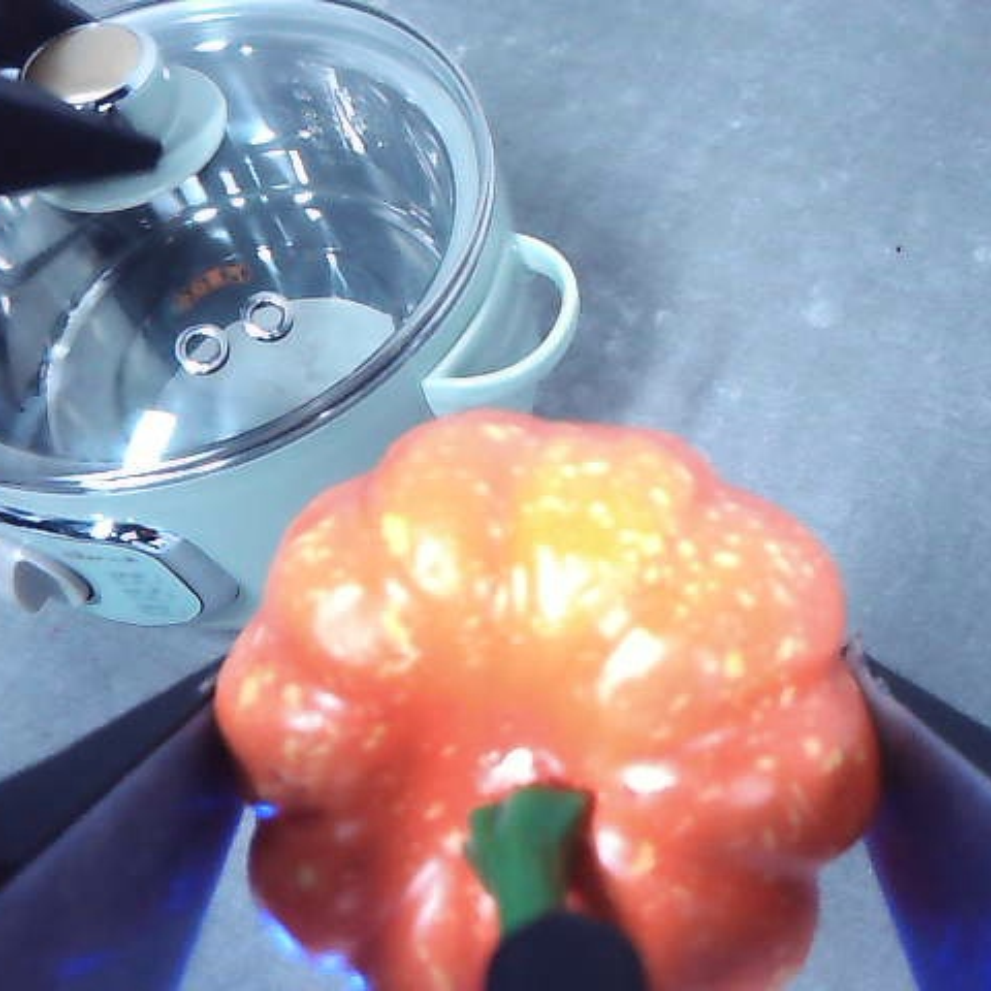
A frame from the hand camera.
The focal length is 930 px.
Query: First claim: the orange pumpkin @ (544, 682) is closer to the camera than the lid @ (288, 248). Second claim: the lid @ (288, 248) is closer to the camera than the orange pumpkin @ (544, 682). Which should be rejected, the second claim or the first claim?
Result: The second claim
Query: Would a coin placed midway between the orange pumpkin @ (544, 682) and the lid @ (288, 248) be on the right of the lid @ (288, 248) in the photo?
Result: Yes
Query: Counting pixel rows from the top of the image, which of the lid @ (288, 248) or the orange pumpkin @ (544, 682) has the lower row index?
Result: The lid
